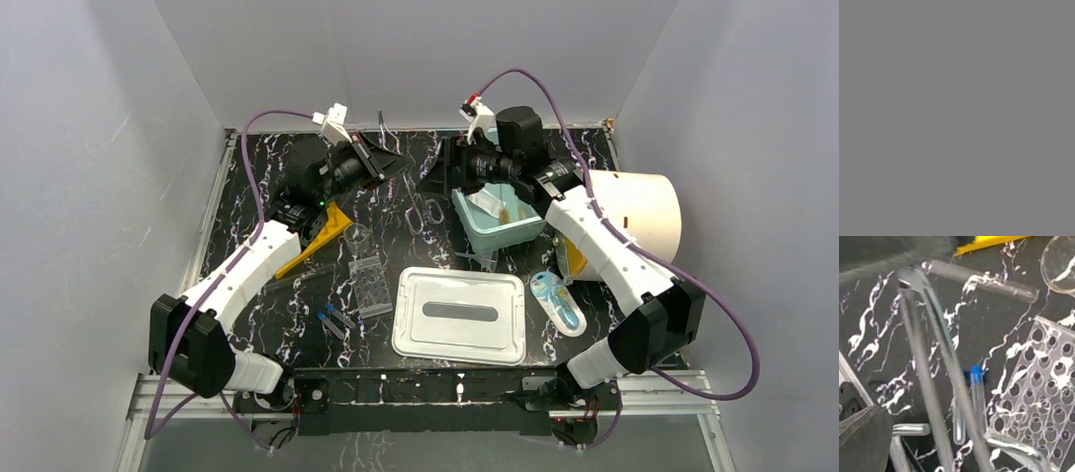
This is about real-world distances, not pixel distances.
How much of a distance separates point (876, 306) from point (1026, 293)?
26.2cm

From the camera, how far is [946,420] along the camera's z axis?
1.863 ft

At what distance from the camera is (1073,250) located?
48.4 cm

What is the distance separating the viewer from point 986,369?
21.27 inches

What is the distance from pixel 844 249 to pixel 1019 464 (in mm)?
376

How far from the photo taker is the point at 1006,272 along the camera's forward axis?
543 mm

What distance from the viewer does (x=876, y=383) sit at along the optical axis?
2.197 ft

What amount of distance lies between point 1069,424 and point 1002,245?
0.222 m

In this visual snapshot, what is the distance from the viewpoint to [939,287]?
614 mm

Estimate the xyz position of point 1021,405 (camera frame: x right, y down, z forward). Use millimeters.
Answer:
(68, 53, 499)

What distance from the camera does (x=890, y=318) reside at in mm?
669

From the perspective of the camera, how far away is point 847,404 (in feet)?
2.252

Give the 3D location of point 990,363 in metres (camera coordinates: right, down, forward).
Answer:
(0.038, 0.010, 0.538)

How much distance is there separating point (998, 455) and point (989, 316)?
0.507 ft

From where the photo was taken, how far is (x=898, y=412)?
0.628 m

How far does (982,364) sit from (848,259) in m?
0.392

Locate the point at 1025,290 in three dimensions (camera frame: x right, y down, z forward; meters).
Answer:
(0.074, -0.068, 0.514)
